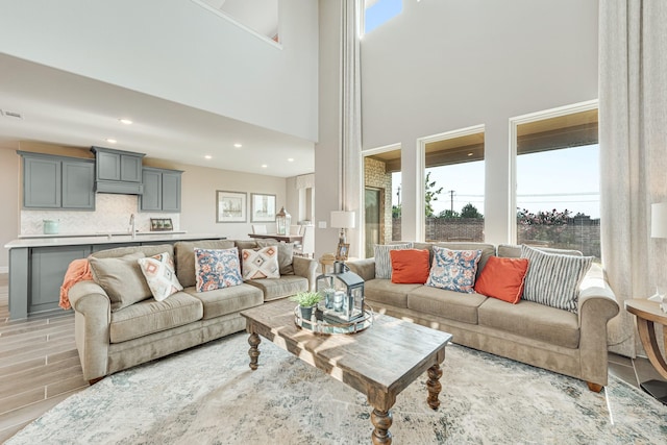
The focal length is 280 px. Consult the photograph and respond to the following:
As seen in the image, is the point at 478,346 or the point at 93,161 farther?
the point at 93,161

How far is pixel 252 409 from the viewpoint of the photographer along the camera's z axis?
5.71 ft

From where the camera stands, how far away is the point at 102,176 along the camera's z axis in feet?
17.3

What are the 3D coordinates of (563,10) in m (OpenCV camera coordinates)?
(2.27, -2.09, 2.81)

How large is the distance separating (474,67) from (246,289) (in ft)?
11.9

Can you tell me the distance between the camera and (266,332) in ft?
6.48

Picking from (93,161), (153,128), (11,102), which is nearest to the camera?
(11,102)

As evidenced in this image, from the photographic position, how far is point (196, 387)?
1.96m

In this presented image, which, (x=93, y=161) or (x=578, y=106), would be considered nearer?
(x=578, y=106)

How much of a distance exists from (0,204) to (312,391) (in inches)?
298

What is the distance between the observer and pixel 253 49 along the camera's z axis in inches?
157

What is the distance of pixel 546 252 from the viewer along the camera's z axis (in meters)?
2.62

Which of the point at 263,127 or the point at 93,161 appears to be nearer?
the point at 263,127

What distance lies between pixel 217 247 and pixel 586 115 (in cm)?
410

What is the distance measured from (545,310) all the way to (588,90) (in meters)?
2.13

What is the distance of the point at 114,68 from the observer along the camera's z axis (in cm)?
281

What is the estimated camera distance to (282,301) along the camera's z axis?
8.13 ft

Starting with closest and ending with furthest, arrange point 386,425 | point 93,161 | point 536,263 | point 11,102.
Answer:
point 386,425 → point 536,263 → point 11,102 → point 93,161

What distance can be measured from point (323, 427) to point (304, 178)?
7.25 m

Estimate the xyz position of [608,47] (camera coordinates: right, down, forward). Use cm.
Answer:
(243, -155, 252)

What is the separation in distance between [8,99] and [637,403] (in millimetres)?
6249

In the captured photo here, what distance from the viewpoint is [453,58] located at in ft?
11.6

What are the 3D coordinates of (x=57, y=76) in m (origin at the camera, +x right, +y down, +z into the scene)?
(-2.59, -1.37, 2.67)
